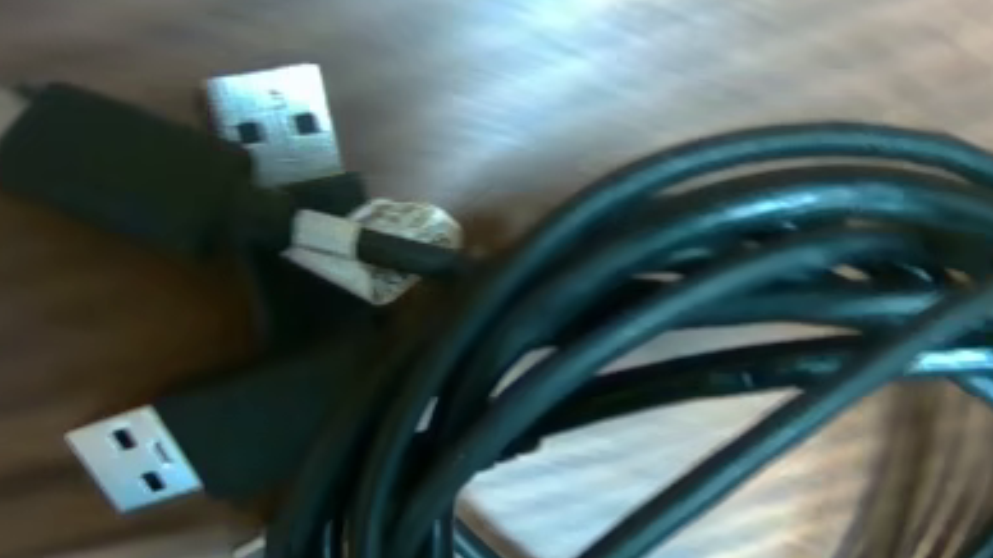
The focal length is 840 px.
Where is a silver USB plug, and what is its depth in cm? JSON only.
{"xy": [267, 106], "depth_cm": 9.4}
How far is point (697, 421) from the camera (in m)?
0.12
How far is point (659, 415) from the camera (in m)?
0.12
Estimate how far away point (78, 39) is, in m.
0.09
